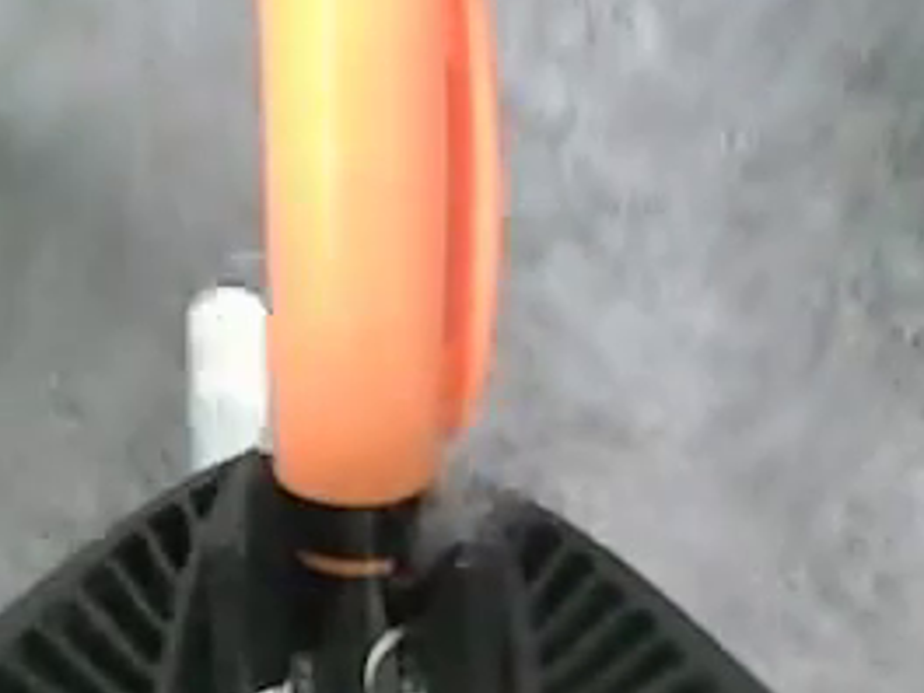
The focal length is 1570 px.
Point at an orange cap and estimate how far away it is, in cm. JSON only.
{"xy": [376, 208], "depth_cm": 12.2}
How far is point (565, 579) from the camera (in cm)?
12.3
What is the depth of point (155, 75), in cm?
24.9
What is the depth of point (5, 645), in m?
0.105
